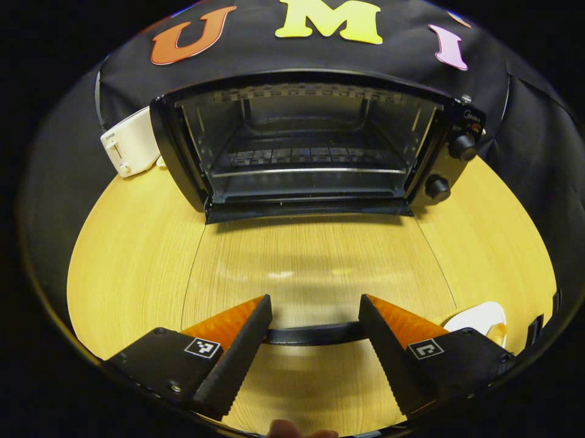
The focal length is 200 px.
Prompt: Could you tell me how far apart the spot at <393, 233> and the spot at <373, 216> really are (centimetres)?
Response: Approximately 3.4 centimetres

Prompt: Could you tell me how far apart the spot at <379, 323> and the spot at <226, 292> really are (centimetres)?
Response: Approximately 13.5 centimetres

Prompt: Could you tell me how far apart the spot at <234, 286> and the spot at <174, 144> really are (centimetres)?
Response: Approximately 16.2 centimetres

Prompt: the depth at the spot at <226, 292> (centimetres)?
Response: Approximately 16.5 centimetres

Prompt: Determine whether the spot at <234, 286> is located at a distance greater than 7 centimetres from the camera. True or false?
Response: True

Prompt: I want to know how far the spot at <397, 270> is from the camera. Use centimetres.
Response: Approximately 16.7 centimetres

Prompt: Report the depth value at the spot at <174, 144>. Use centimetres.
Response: Approximately 14.6 centimetres

